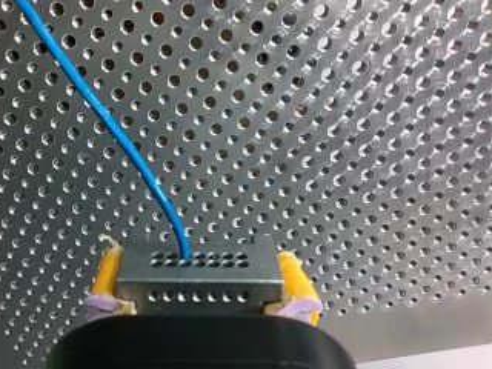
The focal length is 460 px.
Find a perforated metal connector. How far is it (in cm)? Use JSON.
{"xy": [222, 282], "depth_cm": 11.2}
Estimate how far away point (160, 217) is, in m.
0.368
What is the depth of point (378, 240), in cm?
37.0
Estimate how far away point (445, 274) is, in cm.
38.5
